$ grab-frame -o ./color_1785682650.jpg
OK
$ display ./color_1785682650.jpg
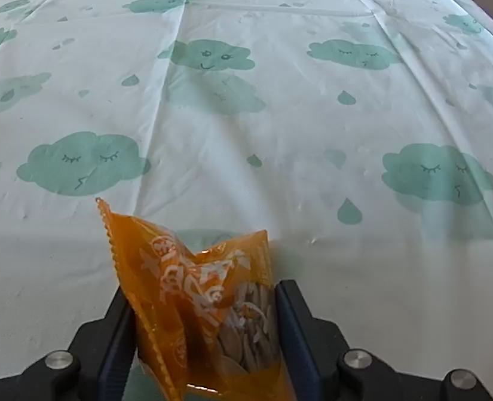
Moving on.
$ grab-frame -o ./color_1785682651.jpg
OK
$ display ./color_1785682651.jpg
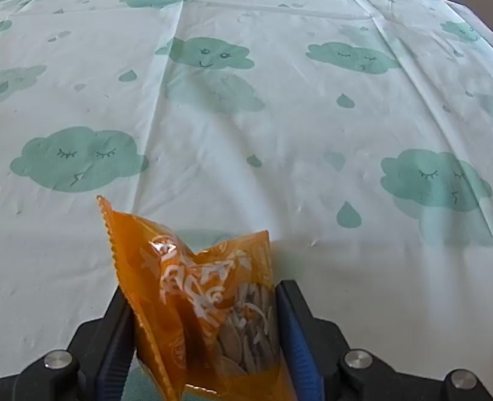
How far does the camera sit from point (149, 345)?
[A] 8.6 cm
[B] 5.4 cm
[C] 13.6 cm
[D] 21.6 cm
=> [A] 8.6 cm
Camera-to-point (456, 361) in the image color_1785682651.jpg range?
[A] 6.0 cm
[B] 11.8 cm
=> [B] 11.8 cm
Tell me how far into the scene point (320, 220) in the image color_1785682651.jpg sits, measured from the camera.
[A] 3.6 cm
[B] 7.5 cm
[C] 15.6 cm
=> [C] 15.6 cm
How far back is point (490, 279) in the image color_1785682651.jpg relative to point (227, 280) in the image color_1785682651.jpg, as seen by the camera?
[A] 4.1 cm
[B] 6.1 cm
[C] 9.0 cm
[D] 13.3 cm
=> [A] 4.1 cm
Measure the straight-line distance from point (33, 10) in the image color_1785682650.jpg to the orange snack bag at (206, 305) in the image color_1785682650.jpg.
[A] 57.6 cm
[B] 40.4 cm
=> [B] 40.4 cm
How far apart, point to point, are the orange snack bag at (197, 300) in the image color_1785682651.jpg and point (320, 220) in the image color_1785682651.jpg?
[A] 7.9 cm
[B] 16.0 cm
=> [A] 7.9 cm
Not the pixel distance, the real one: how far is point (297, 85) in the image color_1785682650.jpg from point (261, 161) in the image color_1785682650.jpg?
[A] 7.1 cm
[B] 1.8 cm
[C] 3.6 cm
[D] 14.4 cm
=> [A] 7.1 cm
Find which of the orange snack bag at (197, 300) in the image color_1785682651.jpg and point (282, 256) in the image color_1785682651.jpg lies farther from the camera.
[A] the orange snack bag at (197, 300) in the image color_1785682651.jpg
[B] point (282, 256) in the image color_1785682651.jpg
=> [B] point (282, 256) in the image color_1785682651.jpg
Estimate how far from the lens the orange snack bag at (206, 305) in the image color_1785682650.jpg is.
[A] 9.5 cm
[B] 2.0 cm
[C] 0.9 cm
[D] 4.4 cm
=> [A] 9.5 cm
